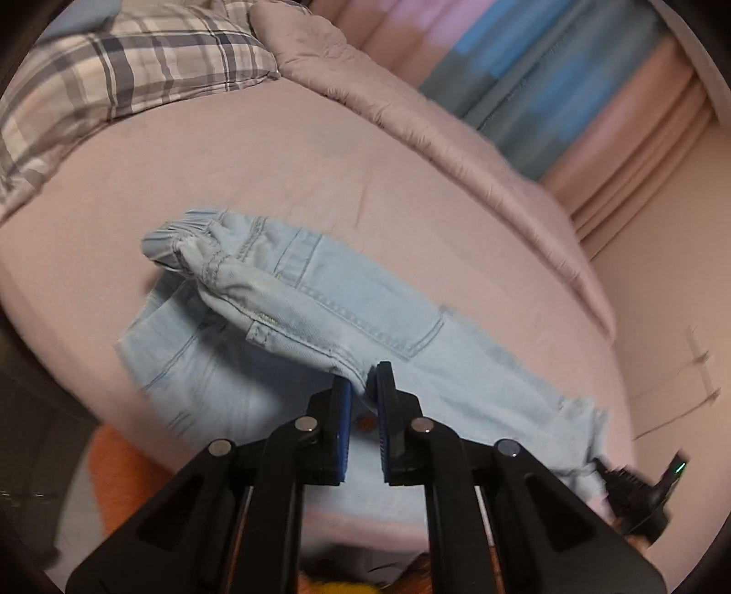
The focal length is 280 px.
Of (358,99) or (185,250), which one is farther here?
(358,99)

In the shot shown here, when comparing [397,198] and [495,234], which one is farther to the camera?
[495,234]

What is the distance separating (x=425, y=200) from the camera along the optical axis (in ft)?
1.584

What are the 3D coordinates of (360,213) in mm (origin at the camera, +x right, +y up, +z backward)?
(-9, 109, -347)

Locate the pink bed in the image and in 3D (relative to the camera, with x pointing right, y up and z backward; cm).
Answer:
[283,174], at (-10.4, 15.5, -31.3)

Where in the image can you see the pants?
(320, 302)

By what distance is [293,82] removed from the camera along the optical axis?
1.880 ft

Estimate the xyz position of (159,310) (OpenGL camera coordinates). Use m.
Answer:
(-0.132, -0.007, -0.142)

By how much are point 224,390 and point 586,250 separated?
199.0 cm

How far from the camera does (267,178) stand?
292 millimetres

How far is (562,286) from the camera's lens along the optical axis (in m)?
0.728

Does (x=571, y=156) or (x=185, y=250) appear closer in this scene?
(x=185, y=250)

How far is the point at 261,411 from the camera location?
151 mm

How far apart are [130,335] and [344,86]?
74.9 centimetres

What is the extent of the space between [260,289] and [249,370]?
0.231 feet

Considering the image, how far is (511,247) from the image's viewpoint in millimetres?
616

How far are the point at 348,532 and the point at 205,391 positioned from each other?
13.0cm

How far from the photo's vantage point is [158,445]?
0.370ft

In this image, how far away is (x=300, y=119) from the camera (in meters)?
0.442

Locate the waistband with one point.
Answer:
[192, 229]
